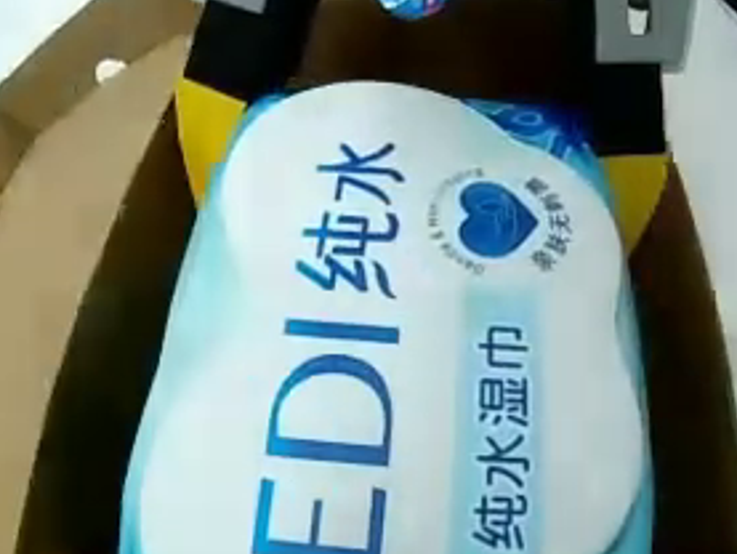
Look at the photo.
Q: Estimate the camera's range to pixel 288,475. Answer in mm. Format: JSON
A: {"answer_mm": 74}
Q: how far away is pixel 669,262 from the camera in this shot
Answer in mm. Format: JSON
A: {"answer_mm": 139}
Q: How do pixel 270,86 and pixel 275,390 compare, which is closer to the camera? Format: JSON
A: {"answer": "pixel 275,390"}
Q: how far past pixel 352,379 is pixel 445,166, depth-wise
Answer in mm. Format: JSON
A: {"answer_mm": 21}
